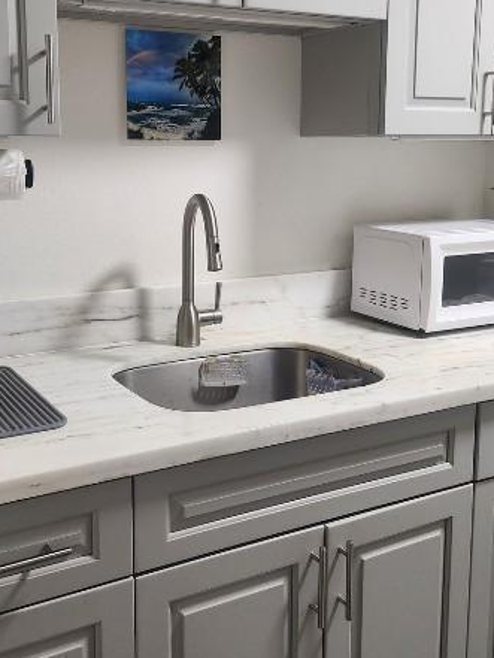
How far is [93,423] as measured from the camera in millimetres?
1480

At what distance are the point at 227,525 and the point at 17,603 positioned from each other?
0.38 metres

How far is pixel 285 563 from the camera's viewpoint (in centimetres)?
157

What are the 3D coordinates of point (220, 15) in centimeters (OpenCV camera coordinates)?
(-6, -70, 178)

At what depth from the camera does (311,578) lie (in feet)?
5.28

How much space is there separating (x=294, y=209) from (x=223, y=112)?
0.35m

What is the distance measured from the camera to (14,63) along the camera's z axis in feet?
4.79

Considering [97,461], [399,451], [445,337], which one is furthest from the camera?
[445,337]

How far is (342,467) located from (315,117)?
1.00 m

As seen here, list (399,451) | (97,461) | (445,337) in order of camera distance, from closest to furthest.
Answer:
(97,461) < (399,451) < (445,337)

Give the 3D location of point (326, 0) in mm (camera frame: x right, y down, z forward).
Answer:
(176, -730, 1767)

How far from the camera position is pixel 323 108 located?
2.13 meters

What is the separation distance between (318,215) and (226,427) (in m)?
1.04

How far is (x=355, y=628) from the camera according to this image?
1.70m

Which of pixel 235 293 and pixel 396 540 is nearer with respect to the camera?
pixel 396 540

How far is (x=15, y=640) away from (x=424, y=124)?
1.44 metres

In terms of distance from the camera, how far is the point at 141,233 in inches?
80.8

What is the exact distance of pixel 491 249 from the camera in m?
2.19

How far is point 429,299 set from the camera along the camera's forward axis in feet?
6.85

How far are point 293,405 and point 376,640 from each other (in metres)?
0.54

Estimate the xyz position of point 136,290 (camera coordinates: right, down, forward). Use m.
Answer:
(-0.28, -0.10, 2.04)

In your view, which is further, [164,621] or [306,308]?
[306,308]

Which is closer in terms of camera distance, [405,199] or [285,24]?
[285,24]
